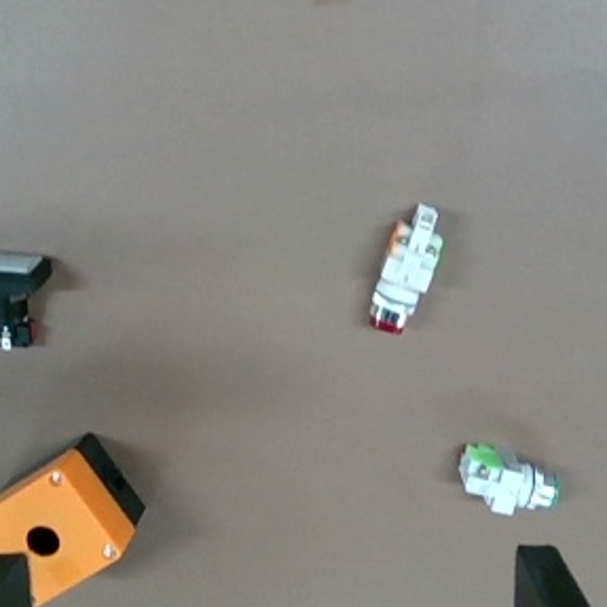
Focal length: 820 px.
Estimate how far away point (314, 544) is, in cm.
58.3
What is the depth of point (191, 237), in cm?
54.3
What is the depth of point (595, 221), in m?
0.533
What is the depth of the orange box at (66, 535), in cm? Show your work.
Physical size ≈ 7.7 cm
Endpoints: (25, 476), (94, 575)
Size in the image = √((94 - 25)² + (575 - 476)²) = 121 px
Depth = focal length × physical size / size in the image = 820 × 7.7 / 121 = 52.2 cm
